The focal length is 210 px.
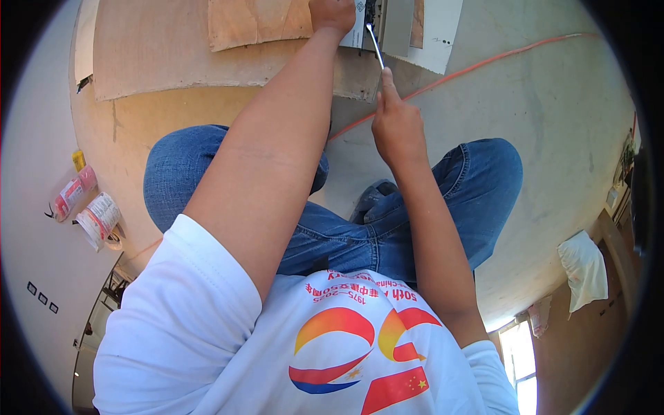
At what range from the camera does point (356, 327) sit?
0.170 metres

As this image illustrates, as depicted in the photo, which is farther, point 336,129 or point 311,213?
point 336,129

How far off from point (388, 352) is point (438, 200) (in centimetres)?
19.8

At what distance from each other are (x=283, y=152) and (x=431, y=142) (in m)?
0.520

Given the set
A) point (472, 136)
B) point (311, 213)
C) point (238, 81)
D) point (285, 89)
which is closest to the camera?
point (285, 89)

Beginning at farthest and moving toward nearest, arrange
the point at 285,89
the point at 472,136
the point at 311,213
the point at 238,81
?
1. the point at 472,136
2. the point at 238,81
3. the point at 311,213
4. the point at 285,89

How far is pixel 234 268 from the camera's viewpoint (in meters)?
0.112

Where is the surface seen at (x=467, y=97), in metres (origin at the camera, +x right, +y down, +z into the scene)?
(0.392, -0.288, 0.427)

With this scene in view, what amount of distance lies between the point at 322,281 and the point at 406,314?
0.105m

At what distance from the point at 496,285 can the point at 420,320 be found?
4.825ft

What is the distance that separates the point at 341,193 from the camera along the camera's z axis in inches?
27.23

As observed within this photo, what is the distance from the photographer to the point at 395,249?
32.5 cm

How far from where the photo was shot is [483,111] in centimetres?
43.8

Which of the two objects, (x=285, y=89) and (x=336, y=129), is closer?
(x=285, y=89)

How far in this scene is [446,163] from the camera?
1.084 feet

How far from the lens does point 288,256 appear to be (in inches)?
10.79

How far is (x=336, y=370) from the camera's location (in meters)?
0.130

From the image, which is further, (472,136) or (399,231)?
(472,136)

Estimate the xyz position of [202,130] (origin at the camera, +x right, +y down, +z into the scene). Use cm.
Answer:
(-12.6, -7.6, 18.5)

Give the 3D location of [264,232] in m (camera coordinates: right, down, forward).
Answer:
(-0.037, 0.018, 0.130)

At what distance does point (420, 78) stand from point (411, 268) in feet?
1.463

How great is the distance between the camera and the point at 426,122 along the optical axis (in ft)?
1.655

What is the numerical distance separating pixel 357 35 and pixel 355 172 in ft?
1.358
